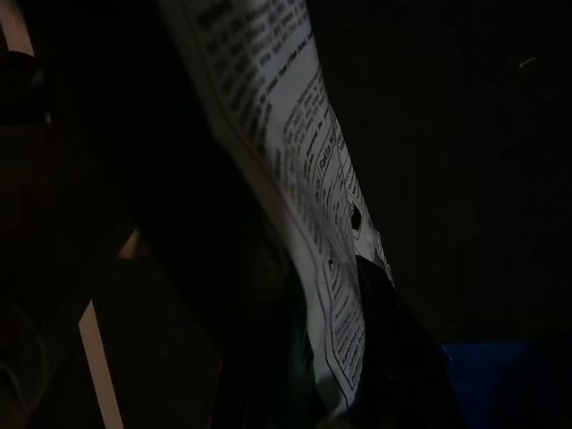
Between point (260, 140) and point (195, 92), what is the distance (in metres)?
0.013

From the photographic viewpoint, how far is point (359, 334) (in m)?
0.069

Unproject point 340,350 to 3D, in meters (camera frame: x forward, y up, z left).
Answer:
(0.063, -0.024, -0.009)

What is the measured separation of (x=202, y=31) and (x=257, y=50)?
0.035 feet

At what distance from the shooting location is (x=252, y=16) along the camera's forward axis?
53 millimetres

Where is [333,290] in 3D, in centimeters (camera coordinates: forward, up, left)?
(6.3, -1.4, -0.8)

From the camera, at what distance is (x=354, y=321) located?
6.7 cm

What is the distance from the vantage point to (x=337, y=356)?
0.206 feet

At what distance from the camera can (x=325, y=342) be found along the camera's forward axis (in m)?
0.061

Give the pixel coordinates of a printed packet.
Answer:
(305, 178)

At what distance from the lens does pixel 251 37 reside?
0.175ft

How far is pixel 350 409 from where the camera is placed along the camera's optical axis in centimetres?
6.5

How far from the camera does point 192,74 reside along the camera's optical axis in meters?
0.047
